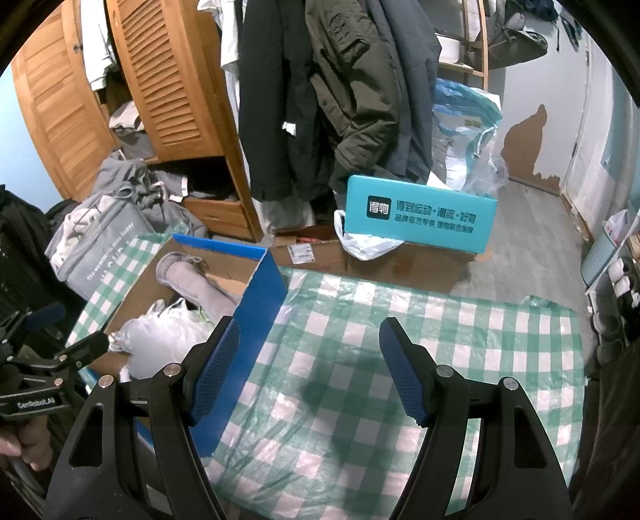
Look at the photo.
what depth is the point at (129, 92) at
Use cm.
78.4
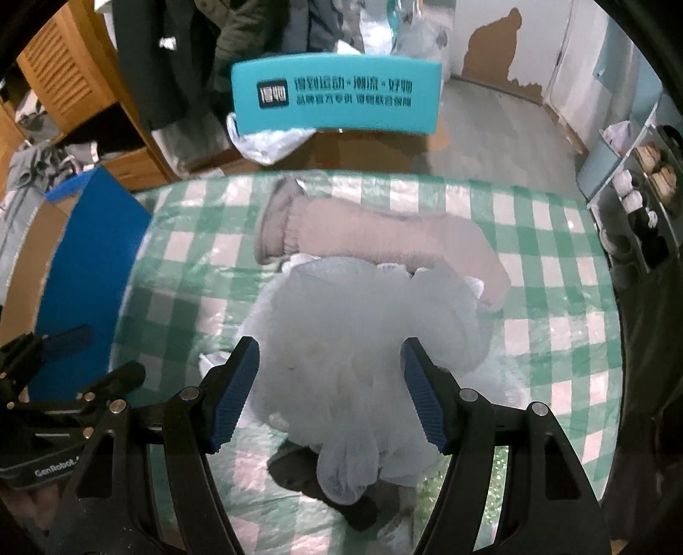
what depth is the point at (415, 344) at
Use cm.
10.7
